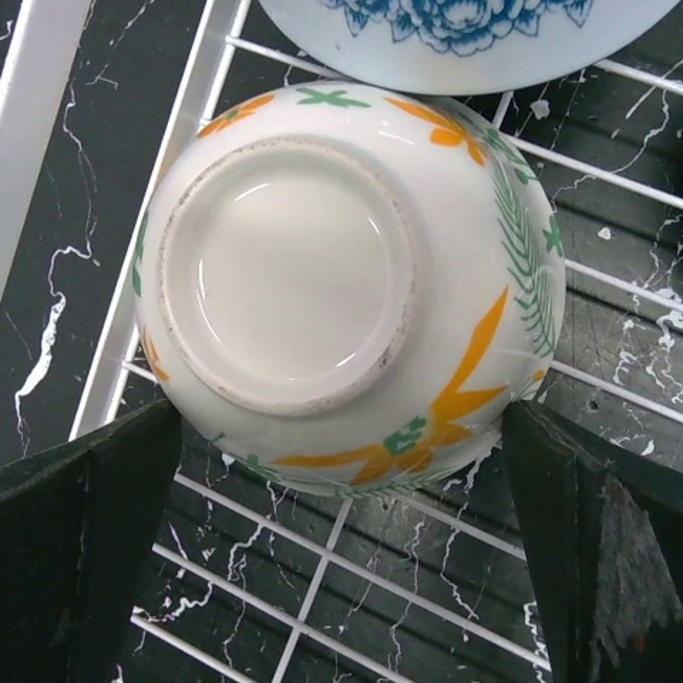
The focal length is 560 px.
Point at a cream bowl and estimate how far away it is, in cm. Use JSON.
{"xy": [347, 276], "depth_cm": 10.7}
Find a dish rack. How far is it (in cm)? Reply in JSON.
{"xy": [676, 347], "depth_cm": 18.8}
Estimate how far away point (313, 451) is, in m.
0.115
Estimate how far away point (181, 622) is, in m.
0.230
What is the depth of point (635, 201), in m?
0.188
